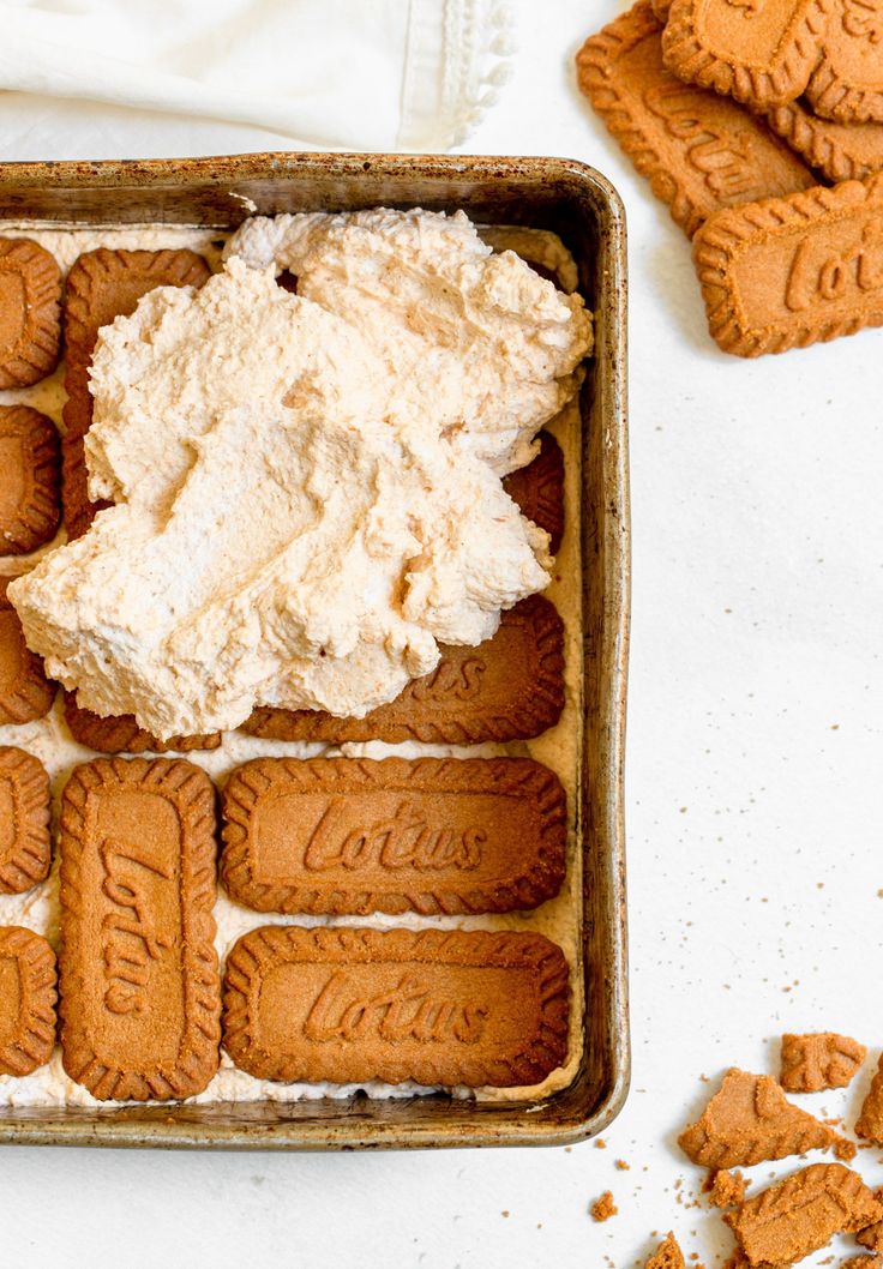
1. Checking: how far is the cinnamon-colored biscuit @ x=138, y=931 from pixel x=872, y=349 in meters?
0.184 metres
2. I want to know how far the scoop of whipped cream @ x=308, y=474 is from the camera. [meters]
0.349 metres
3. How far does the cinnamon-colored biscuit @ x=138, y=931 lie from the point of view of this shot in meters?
0.360 metres
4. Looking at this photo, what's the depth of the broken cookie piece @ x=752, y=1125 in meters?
0.383 metres
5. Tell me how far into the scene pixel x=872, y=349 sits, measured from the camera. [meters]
0.386 metres
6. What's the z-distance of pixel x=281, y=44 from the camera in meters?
0.368 metres
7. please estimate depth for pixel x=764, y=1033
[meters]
0.387 metres
